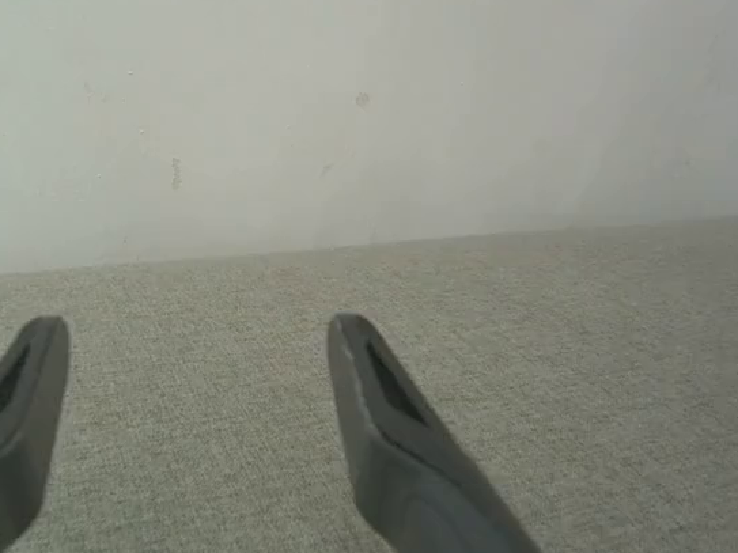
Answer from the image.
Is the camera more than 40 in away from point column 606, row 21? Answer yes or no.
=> No.
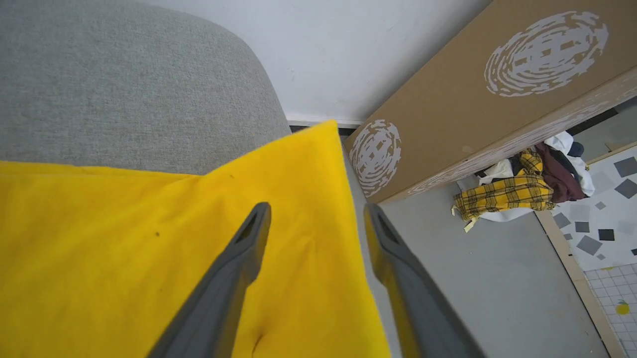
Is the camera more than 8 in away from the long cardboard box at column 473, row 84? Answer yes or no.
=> Yes.
